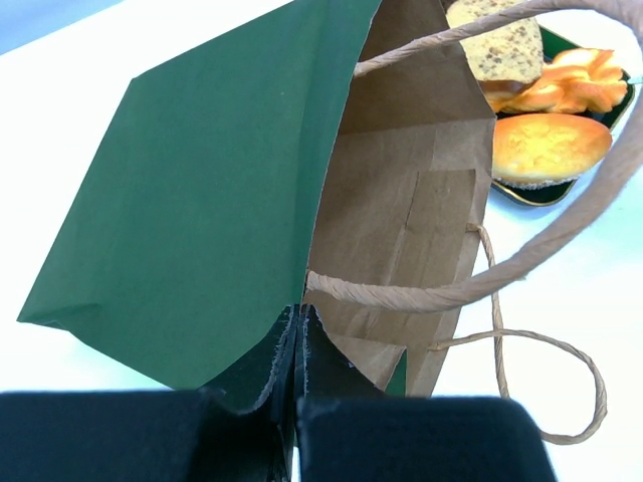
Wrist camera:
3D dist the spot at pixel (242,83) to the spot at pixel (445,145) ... 0.127 m.
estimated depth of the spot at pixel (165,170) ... 0.216 m.
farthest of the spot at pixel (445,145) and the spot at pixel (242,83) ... The spot at pixel (445,145).
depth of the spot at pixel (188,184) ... 0.201 m.
